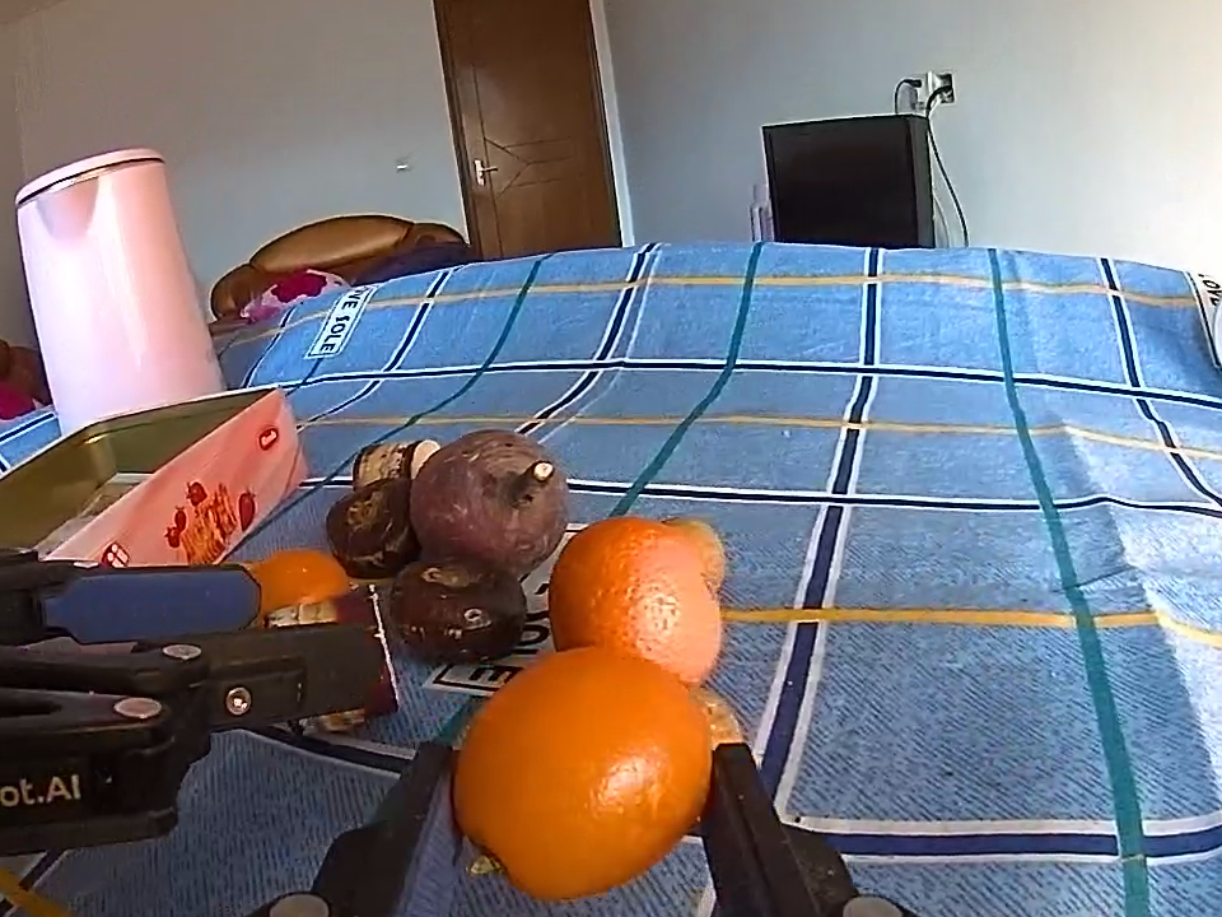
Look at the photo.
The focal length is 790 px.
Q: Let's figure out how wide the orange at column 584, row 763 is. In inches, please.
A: Roughly 1.4 inches
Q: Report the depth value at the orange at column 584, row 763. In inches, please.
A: Roughly 3.9 inches
